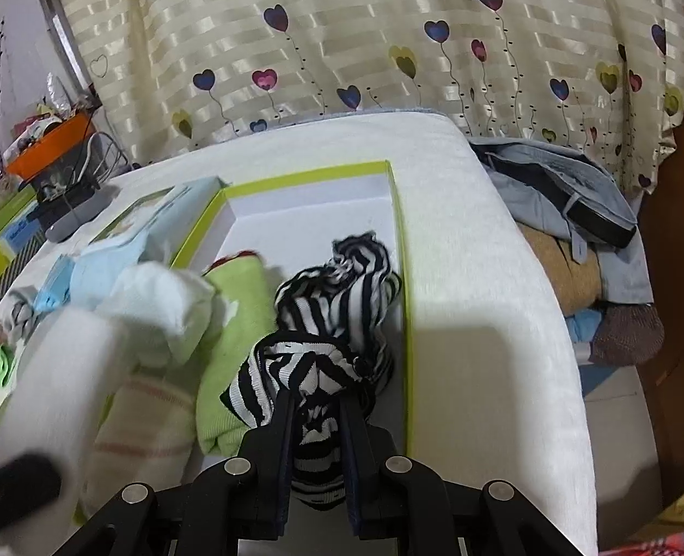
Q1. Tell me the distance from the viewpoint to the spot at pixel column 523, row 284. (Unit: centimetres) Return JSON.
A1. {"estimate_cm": 18.6}

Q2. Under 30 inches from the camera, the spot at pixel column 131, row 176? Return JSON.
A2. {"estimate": true}

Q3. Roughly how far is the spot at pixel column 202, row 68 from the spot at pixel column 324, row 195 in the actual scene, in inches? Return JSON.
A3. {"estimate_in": 20.5}

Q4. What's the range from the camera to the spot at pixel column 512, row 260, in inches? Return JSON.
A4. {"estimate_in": 8.0}

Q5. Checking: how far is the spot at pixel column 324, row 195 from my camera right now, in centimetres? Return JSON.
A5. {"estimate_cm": 28.1}

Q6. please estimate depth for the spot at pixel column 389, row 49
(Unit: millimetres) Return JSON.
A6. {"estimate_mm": 550}

